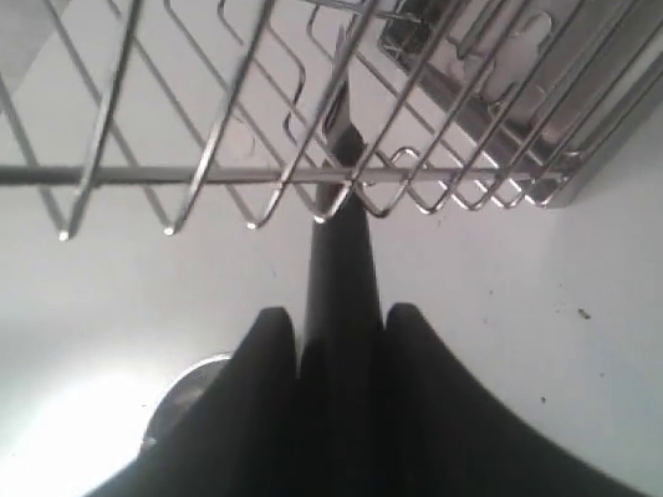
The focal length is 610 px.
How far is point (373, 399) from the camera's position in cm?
10.1

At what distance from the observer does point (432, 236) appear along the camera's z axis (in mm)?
237

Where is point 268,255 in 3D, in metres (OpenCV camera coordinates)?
(-0.032, 0.003, 0.308)

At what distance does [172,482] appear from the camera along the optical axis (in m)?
0.069

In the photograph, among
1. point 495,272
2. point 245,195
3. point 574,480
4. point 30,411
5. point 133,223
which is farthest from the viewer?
point 30,411

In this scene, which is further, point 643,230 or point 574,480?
point 643,230

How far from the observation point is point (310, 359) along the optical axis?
11.0 centimetres

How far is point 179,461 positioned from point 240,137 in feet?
0.890

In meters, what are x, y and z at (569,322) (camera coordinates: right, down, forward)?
(0.076, 0.023, 0.200)

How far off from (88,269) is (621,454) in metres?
0.381

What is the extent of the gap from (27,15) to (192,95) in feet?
1.341

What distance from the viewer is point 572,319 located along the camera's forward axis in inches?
7.83

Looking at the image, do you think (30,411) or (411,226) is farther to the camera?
(30,411)

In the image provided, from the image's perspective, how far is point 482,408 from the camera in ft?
0.270

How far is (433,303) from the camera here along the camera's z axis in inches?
9.33

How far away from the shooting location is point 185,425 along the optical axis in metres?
0.082

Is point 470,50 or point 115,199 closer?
point 470,50

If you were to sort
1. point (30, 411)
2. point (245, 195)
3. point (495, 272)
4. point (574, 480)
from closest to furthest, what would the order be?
point (574, 480) < point (495, 272) < point (245, 195) < point (30, 411)

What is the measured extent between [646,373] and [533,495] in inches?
5.58

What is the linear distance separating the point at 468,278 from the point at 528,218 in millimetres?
32

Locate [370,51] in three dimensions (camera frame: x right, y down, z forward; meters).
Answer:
(0.017, -0.086, 0.262)

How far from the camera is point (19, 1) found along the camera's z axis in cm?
63.3

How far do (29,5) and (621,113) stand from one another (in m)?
0.650
